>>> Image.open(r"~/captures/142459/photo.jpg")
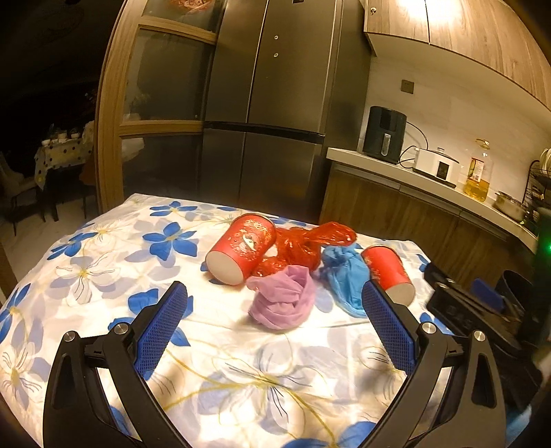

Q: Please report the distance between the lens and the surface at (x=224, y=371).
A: Roughly 144 millimeters from the viewpoint.
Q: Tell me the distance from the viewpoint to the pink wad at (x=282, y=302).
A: Roughly 195 millimeters from the viewpoint.
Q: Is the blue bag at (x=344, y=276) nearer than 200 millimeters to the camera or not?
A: No
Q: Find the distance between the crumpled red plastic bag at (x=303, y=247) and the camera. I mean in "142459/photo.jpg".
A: Somewhere near 254 millimeters.
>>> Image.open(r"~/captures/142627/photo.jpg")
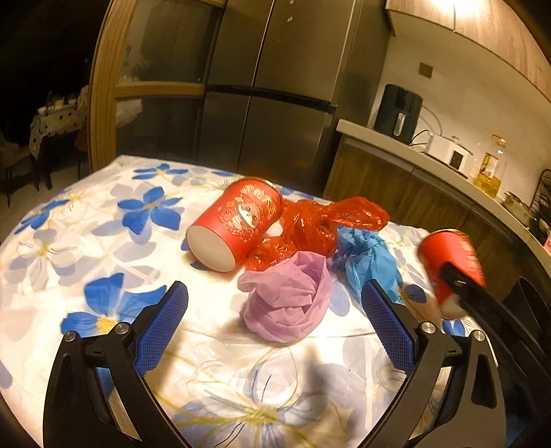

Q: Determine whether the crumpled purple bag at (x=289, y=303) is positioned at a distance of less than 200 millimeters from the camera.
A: Yes
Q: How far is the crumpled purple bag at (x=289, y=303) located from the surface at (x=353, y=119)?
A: ~992 millimeters
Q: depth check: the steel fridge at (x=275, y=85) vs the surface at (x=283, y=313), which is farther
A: the steel fridge at (x=275, y=85)
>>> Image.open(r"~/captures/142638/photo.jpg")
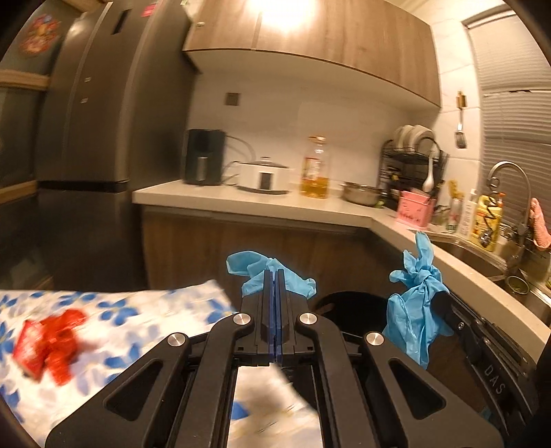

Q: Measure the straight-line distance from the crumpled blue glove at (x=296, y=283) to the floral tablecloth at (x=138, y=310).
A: Roughly 385 millimeters in a straight line.
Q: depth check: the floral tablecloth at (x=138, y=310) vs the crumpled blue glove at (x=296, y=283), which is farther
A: The floral tablecloth.
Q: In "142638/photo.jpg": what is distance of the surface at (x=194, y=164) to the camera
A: Maybe 983 millimeters.
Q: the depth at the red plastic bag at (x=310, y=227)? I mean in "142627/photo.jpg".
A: That's 188 millimeters.
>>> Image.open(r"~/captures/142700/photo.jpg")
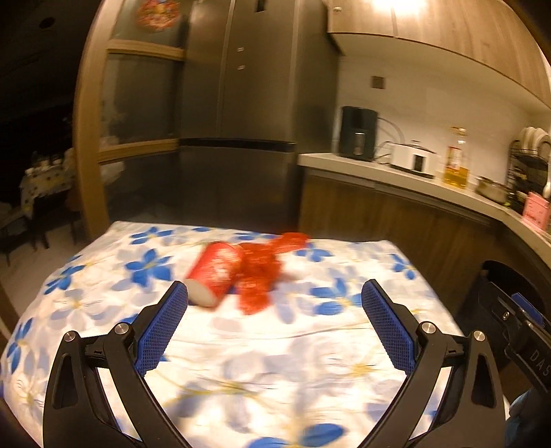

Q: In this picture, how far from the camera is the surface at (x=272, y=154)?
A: Its depth is about 817 millimeters.
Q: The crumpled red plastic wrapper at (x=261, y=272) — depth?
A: Estimated at 286 millimeters.
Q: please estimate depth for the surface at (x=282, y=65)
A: Looks like 659 millimeters.
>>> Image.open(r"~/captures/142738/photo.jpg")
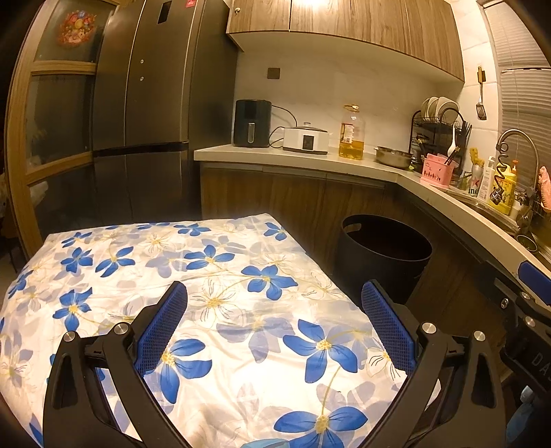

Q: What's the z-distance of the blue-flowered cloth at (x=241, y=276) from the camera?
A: About 366 millimeters from the camera.
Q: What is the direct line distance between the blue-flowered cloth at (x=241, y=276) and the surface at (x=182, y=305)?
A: I get 266 millimeters.
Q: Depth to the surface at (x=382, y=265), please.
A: The camera is 340 millimeters from the surface at (x=382, y=265).
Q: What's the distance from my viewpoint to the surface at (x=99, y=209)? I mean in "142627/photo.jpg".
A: 203 millimeters, roughly.
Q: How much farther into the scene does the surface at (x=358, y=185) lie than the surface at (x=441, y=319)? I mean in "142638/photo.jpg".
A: Around 1010 millimeters deeper.
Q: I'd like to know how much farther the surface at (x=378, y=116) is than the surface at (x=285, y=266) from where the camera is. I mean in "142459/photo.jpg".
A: Around 687 millimeters, I think.
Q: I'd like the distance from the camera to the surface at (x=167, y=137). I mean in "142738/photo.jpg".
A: That's 798 millimeters.
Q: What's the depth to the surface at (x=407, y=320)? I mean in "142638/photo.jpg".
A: Approximately 131 millimeters.
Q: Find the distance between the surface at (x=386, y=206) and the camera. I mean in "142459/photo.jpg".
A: It's about 787 millimeters away.
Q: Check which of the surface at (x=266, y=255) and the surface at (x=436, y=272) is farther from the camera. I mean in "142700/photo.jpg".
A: I think the surface at (x=436, y=272).
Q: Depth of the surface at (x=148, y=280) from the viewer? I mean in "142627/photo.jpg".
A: Roughly 154 millimeters.
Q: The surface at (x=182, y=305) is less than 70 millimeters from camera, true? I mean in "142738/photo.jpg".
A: No
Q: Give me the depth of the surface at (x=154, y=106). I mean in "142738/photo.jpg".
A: Close to 739 millimeters.
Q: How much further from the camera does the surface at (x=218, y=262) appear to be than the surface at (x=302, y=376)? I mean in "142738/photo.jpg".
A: Depth difference is 186 millimeters.
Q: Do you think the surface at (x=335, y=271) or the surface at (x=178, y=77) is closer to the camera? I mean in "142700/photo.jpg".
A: The nearer one is the surface at (x=335, y=271).
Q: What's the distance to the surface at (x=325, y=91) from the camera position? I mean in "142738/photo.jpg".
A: That's 1211 millimeters.
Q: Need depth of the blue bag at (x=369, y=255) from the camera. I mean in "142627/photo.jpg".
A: About 195 millimeters from the camera.
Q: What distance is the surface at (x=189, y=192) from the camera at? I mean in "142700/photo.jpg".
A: That's 1145 millimeters.
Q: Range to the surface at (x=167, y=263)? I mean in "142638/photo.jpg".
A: Roughly 832 millimeters from the viewpoint.
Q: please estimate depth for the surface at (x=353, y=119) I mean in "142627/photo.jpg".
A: Roughly 869 millimeters from the viewpoint.
